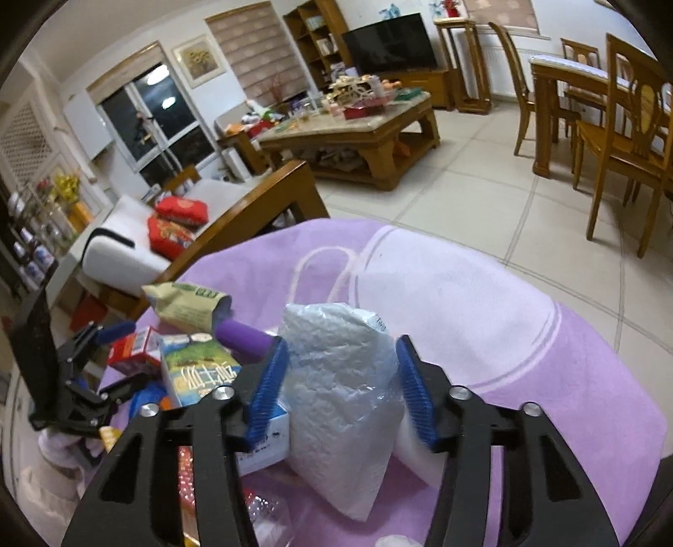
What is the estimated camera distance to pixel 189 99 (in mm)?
2330

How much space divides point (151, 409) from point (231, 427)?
2.9cm

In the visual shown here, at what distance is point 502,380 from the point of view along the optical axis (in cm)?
12.3

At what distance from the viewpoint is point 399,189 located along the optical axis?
1.582 m

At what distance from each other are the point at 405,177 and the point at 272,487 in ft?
5.956

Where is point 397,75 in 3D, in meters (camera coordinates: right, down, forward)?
(0.709, -2.434, 2.299)

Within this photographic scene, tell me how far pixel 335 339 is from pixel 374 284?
0.097 meters

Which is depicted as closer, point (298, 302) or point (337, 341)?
point (337, 341)

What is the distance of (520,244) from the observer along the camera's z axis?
1.014 m

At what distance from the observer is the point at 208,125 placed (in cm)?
265.8

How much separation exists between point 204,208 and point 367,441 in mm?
1784

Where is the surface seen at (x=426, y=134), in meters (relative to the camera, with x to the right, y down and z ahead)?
(0.713, -1.178, 1.747)

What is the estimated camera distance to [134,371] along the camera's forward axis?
0.634ft

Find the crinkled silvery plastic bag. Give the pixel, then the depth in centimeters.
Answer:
(343, 404), 10.3 centimeters

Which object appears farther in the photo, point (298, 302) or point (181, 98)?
point (181, 98)

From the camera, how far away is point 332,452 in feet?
0.335

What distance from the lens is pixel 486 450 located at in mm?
50

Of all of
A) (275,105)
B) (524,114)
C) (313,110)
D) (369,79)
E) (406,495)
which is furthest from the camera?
(275,105)
